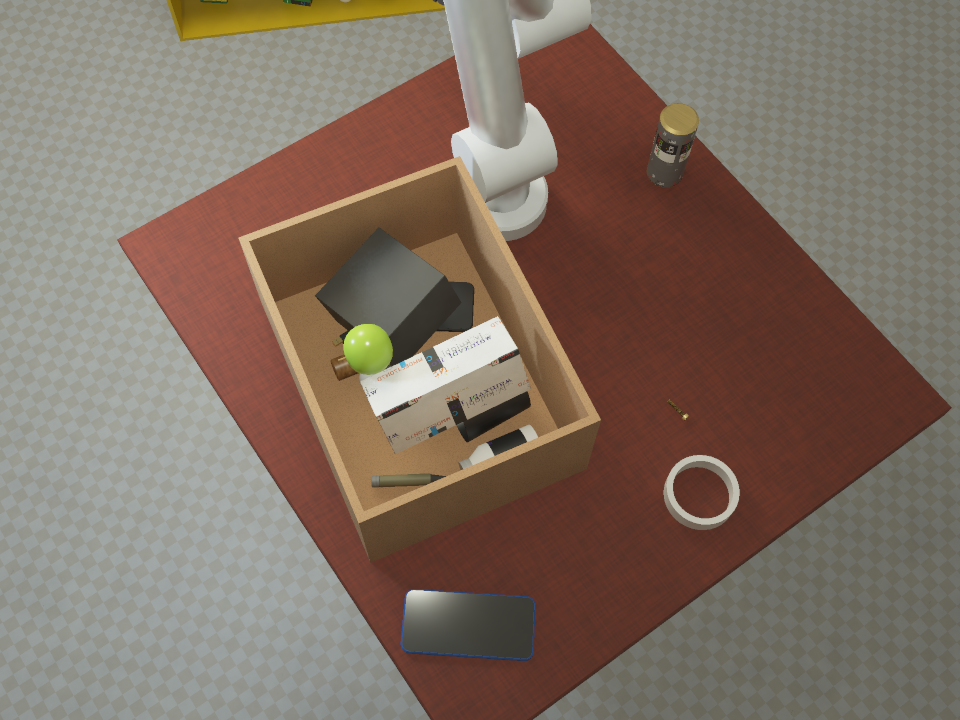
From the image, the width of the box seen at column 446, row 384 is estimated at 10 centimetres.
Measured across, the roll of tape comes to 9 centimetres.
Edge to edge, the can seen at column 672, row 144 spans 5 centimetres.
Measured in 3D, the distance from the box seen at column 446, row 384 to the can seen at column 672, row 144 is 49 centimetres.
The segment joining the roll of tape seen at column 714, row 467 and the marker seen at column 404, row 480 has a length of 40 centimetres.
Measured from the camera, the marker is 143 centimetres away.
